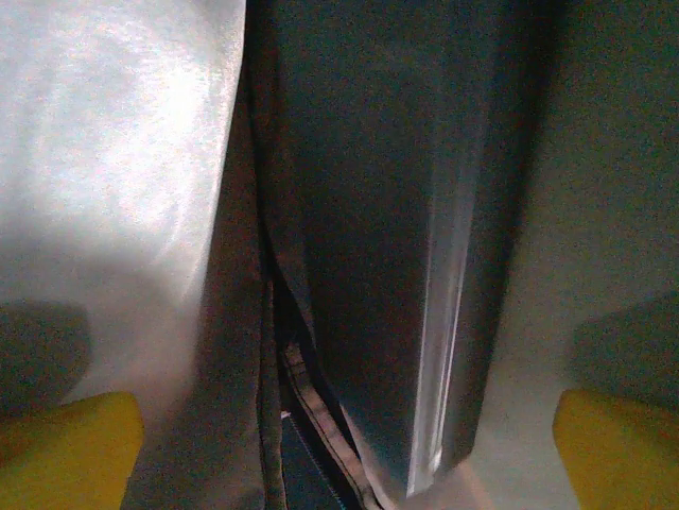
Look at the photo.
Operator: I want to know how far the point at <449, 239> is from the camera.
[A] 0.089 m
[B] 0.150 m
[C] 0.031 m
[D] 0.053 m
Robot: [A] 0.089 m
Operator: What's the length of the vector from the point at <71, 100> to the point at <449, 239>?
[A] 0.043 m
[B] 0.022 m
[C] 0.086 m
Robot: [C] 0.086 m
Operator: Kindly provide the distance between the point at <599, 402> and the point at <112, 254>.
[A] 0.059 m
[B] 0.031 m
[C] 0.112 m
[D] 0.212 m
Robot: [C] 0.112 m
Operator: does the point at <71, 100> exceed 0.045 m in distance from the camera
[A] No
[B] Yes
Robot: [B] Yes
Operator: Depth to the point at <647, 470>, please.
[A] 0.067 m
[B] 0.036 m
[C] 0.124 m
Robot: [A] 0.067 m
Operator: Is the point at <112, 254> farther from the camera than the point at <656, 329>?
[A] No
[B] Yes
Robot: [B] Yes
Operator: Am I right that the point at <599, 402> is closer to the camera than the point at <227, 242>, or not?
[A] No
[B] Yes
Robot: [B] Yes
